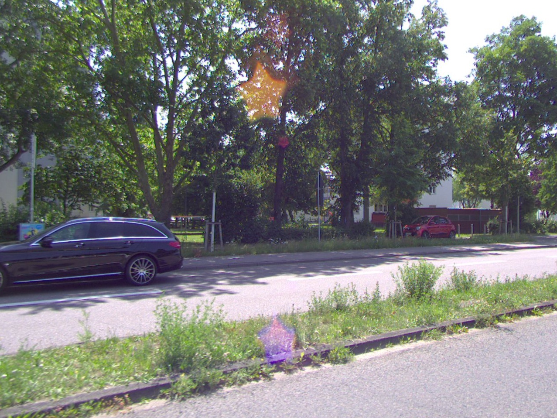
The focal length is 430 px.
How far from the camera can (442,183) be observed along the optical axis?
5651 cm

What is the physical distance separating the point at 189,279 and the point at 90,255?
2158 millimetres

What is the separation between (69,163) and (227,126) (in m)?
21.9

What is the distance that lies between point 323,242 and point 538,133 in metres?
26.2

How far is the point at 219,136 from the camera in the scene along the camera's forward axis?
57.9 feet

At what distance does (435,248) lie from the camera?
1842cm

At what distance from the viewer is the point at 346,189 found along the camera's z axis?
2602cm

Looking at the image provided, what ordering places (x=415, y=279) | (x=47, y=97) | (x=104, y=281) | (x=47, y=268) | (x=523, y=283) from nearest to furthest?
(x=415, y=279)
(x=523, y=283)
(x=47, y=268)
(x=104, y=281)
(x=47, y=97)

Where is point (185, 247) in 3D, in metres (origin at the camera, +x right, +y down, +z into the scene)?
(-2.19, 0.87, 10.13)

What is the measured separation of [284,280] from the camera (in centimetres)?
946

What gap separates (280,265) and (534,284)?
6684 mm

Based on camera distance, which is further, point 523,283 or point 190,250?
point 190,250

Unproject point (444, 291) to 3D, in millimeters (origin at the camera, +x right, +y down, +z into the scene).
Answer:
(2627, 1254, 6764)

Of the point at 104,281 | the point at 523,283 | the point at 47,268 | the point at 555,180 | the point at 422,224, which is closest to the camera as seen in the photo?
the point at 523,283

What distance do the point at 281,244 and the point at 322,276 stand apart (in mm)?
7586

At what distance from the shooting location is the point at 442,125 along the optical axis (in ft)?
88.2

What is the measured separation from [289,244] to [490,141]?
24886 millimetres

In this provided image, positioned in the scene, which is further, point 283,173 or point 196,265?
point 283,173

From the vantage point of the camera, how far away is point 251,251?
1568 cm

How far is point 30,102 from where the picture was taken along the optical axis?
20244mm

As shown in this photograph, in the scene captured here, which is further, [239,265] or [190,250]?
[239,265]

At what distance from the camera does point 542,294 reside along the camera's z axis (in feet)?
23.1

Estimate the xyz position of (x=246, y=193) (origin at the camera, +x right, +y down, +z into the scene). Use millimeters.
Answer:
(-1550, -737, 20986)
